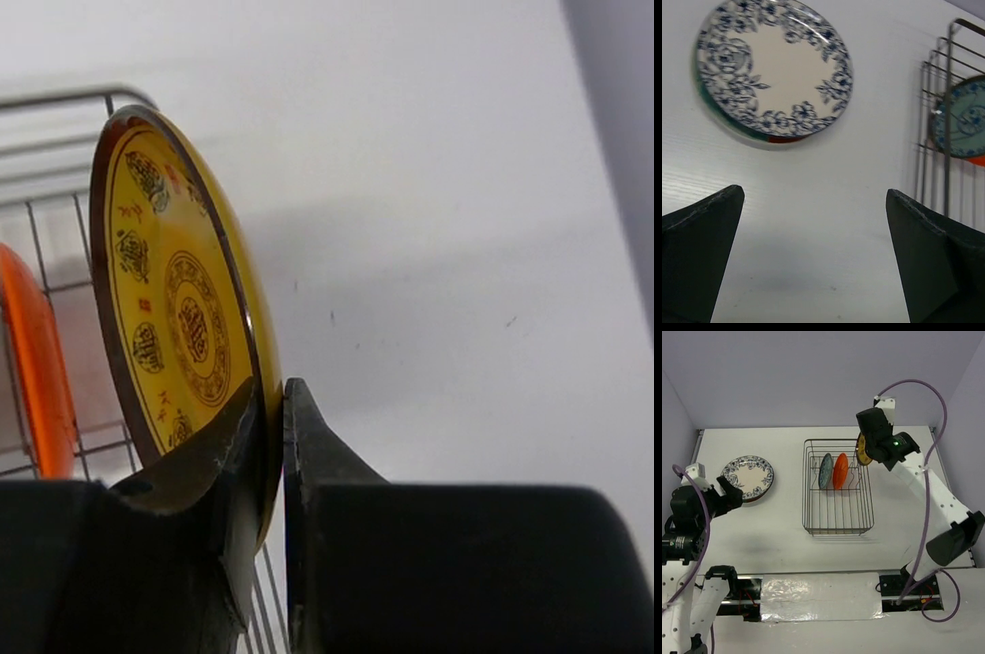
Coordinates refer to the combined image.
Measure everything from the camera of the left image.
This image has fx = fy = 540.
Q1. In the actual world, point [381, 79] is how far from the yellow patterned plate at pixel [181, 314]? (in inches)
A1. It comes to 12.4 inches.

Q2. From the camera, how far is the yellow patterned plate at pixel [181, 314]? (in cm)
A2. Its depth is about 20.3 centimetres.

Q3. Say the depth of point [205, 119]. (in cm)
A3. 39.4 centimetres from the camera.

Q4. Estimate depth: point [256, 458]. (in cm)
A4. Somewhere near 10.9 centimetres.

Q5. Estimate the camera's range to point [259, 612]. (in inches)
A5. 3.9 inches.

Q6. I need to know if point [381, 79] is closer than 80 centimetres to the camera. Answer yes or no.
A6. Yes.

